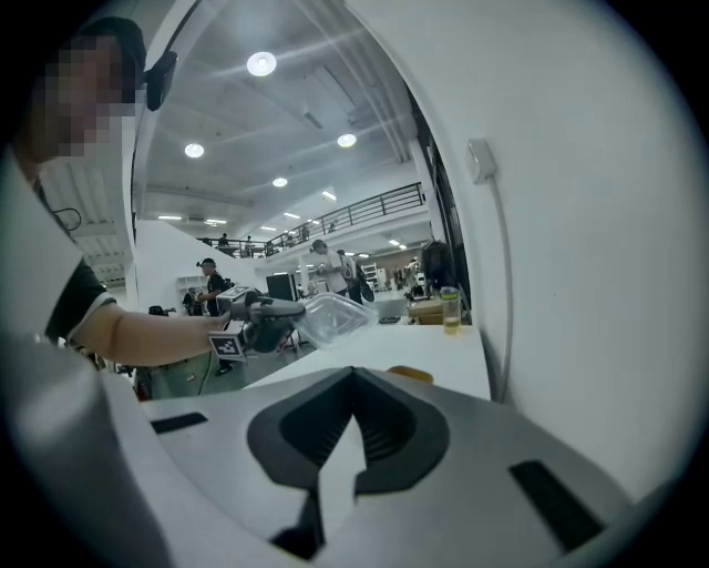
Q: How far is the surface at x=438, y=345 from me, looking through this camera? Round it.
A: Approximately 0.5 m.
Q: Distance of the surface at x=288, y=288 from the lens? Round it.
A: Approximately 2.5 m.
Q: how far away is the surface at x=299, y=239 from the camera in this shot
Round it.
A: Approximately 7.0 m.
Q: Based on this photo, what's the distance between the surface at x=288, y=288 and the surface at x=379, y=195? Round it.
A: Approximately 5.0 m.
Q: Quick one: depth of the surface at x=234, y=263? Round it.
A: Approximately 5.5 m.
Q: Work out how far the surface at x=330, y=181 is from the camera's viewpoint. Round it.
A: Approximately 6.2 m.
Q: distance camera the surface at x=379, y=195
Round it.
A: Approximately 5.7 m.
